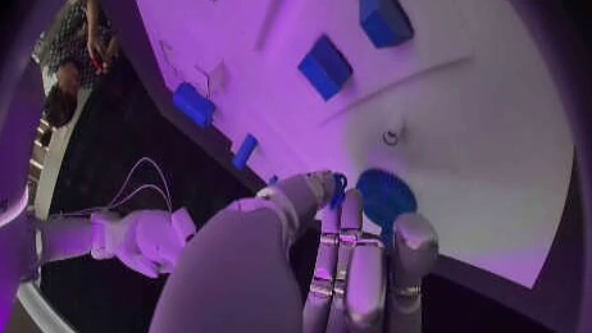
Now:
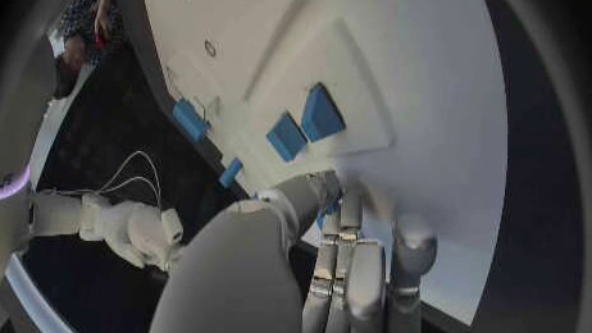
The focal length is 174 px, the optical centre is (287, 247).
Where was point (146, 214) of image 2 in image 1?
[155, 220]
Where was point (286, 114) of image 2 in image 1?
[323, 38]
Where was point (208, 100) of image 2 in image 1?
[211, 67]
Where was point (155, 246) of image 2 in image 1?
[168, 253]
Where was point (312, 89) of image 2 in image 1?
out of view
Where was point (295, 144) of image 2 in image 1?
[339, 72]
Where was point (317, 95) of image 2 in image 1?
out of view
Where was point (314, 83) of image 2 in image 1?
out of view
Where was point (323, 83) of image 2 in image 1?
out of view
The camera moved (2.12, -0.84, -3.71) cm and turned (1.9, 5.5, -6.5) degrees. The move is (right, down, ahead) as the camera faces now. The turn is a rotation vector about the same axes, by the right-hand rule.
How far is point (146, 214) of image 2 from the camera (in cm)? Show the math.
Same point in image 1: (155, 220)
Lens distortion: too large to triangulate
Estimated depth: about 29.0 cm
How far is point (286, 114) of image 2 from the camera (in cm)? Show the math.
Same point in image 1: (323, 38)
Lens distortion: too large to triangulate
Estimated depth: about 10.3 cm
